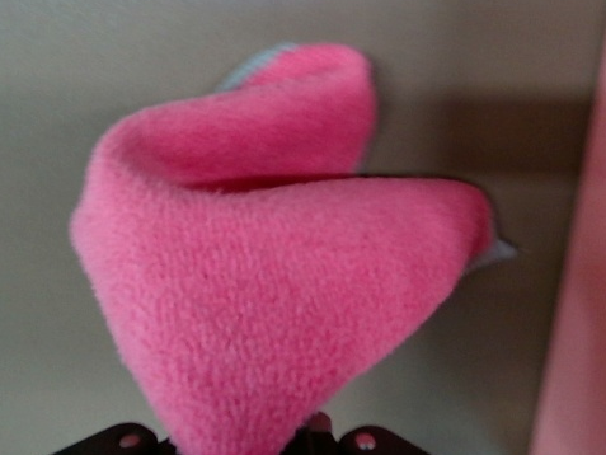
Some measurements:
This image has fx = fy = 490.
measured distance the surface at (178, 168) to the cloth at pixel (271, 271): 0.06 meters.
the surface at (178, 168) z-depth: 0.15 meters.
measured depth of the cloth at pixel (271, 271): 0.12 meters.
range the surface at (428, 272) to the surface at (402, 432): 0.14 meters.
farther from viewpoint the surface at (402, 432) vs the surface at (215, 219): The surface at (402, 432).
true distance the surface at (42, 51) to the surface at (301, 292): 0.14 meters.
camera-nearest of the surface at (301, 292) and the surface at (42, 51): The surface at (301, 292).
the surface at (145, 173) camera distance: 0.14 meters.
